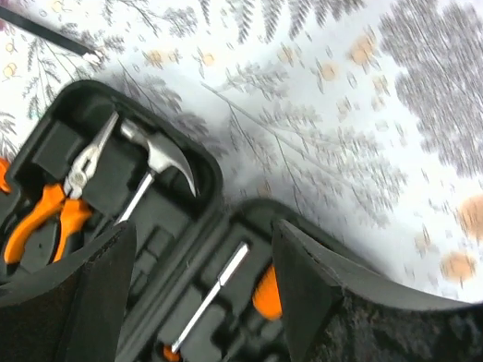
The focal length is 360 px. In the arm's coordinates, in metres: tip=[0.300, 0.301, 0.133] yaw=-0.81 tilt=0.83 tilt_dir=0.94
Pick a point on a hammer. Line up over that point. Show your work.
Hammer: pixel (165, 154)
Going straight down, the gripper lands at: (238, 196)
Gap right in the image ≈ -0.049 m
Gap up in the image ≈ 0.031 m
Image right, in the arm's axes = (cos(yaw), sin(yaw)) = (cos(-0.81), sin(-0.81)) = (0.689, -0.724)
Image up, in the arm's axes = (-sin(yaw), cos(yaw)) = (0.724, 0.689)
Move = gap right × image right + gap up × image up = -0.049 × (0.689, -0.724) + 0.031 × (0.724, 0.689) = (-0.011, 0.057) m
Goal = tip + move = (0.300, 0.301) + (-0.011, 0.057) = (0.289, 0.358) m
Length of the move = √((-0.011)² + 0.057²) = 0.058 m
Already lined up (within 0.02 m)? 0.058 ≥ 0.02, so no
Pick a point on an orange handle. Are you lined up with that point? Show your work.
Orange handle: pixel (52, 199)
Going straight down, the gripper lands at: (238, 196)
Gap right in the image ≈ -0.141 m
Gap up in the image ≈ -0.001 m
Image right, in the arm's axes = (cos(yaw), sin(yaw)) = (cos(-0.81), sin(-0.81)) = (0.689, -0.724)
Image up, in the arm's axes = (-sin(yaw), cos(yaw)) = (0.724, 0.689)
Move = gap right × image right + gap up × image up = -0.141 × (0.689, -0.724) + (-0.001) × (0.724, 0.689) = (-0.098, 0.101) m
Goal = tip + move = (0.300, 0.301) + (-0.098, 0.101) = (0.202, 0.402) m
Length of the move = √((-0.098)² + 0.101²) = 0.141 m
Lined up (within 0.02 m)? 0.141 ≥ 0.02, so no
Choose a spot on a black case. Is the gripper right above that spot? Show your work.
Black case: pixel (235, 351)
Going straight down, the gripper lands at: (238, 196)
Gap right in the image ≈ 0.001 m
Gap up in the image ≈ -0.110 m
Image right, in the arm's axes = (cos(yaw), sin(yaw)) = (cos(-0.81), sin(-0.81)) = (0.689, -0.724)
Image up, in the arm's axes = (-sin(yaw), cos(yaw)) = (0.724, 0.689)
Move = gap right × image right + gap up × image up = 0.001 × (0.689, -0.724) + (-0.110) × (0.724, 0.689) = (-0.079, -0.077) m
Goal = tip + move = (0.300, 0.301) + (-0.079, -0.077) = (0.221, 0.224) m
Length of the move = √((-0.079)² + (-0.077)²) = 0.110 m
Lined up (within 0.02 m)? 0.110 ≥ 0.02, so no
